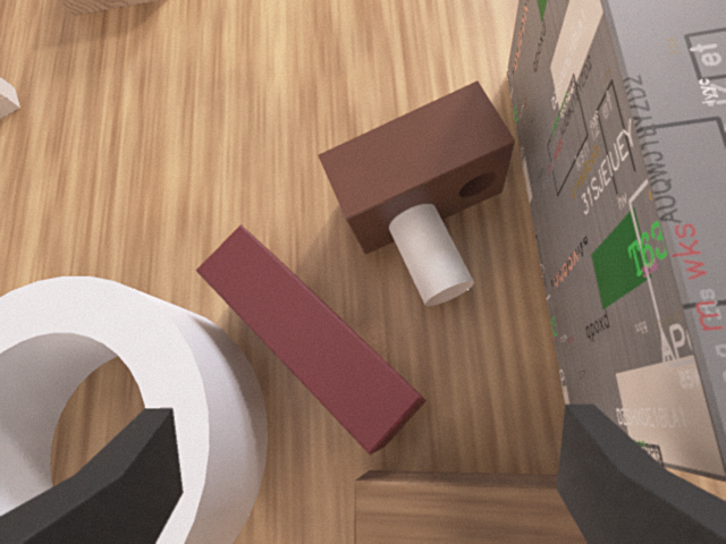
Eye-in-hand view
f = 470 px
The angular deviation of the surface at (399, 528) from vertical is 90 degrees.
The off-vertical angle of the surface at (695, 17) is 90 degrees.
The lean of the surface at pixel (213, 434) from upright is 2 degrees.
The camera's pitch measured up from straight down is 19 degrees.
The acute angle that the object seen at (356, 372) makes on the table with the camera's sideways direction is 44 degrees.
